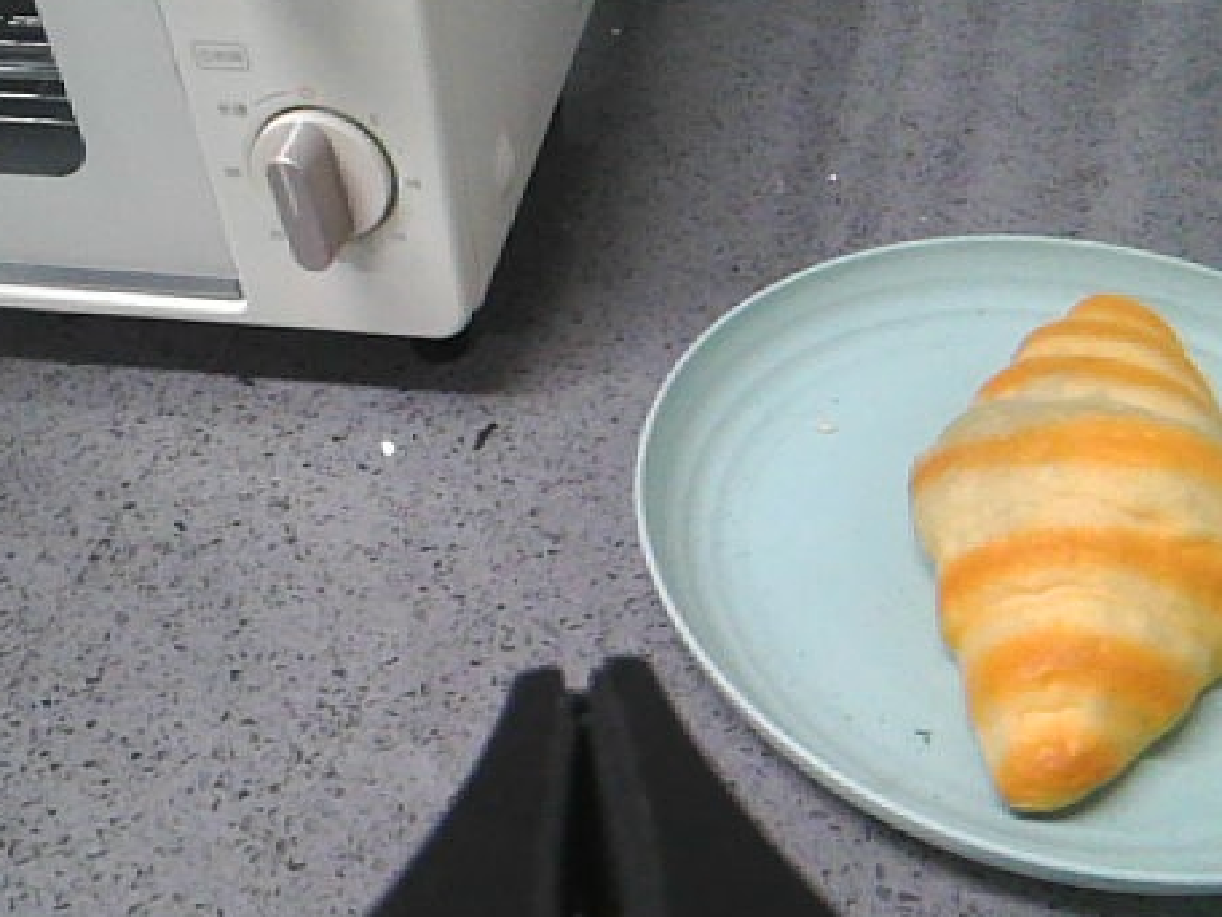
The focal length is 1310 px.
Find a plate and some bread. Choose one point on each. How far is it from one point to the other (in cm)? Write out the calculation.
Plate: at (791, 419), depth: about 36.0 cm
Bread: at (1113, 540), depth: about 27.1 cm
Gap across the image: about 5.7 cm
Depth gap = 36.0 - 27.1 = 8.9 cm
Total distance = sqrt(gap across the image^2 + depth gap^2) = sqrt(5.7^2 + 8.9^2) = 10.6 cm
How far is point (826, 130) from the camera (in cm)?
48.6
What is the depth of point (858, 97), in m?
0.503
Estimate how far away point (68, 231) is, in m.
0.367
